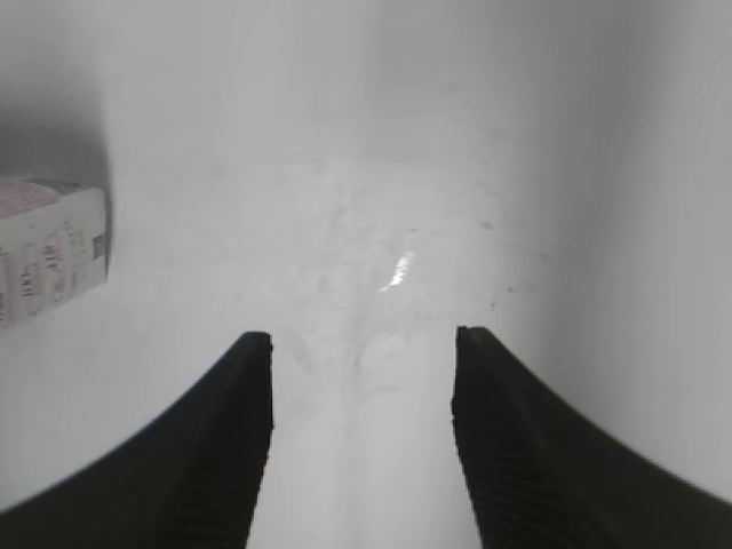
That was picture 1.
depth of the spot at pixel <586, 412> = 0.28 m
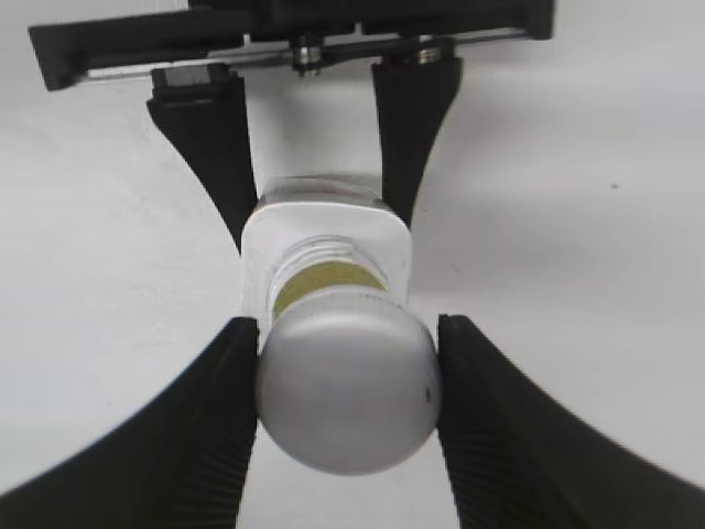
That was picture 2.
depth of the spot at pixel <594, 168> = 0.28 m
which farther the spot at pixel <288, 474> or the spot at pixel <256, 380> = The spot at pixel <288, 474>
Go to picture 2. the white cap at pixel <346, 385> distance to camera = 0.11 m
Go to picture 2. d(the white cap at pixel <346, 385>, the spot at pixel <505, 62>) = 0.21 m
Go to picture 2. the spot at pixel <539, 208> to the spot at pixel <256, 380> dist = 0.21 m
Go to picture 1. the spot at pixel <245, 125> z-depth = 0.26 m
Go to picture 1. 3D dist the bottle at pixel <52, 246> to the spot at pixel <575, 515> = 0.24 m
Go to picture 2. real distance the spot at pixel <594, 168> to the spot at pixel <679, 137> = 0.05 m
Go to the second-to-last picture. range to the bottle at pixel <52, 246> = 0.24 m
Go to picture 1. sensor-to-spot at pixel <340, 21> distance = 0.24 m
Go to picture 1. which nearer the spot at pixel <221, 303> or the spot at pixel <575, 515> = The spot at pixel <575, 515>
